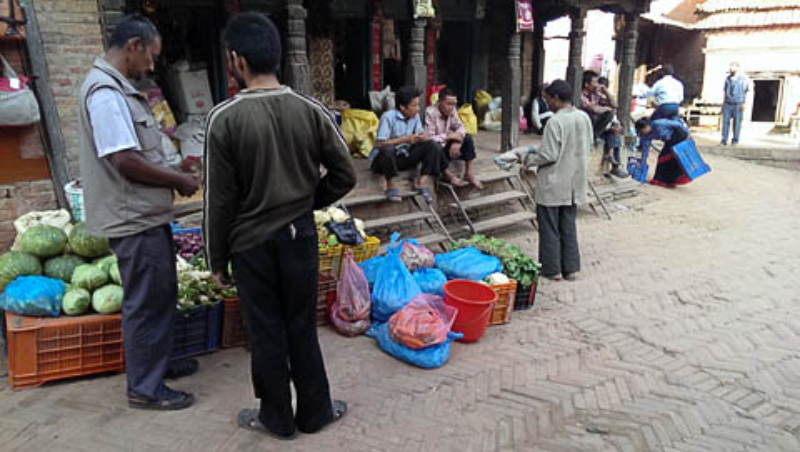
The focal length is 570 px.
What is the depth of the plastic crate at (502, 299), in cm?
474.6
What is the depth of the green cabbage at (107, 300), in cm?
358.2
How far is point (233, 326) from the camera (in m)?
4.07
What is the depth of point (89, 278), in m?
3.63
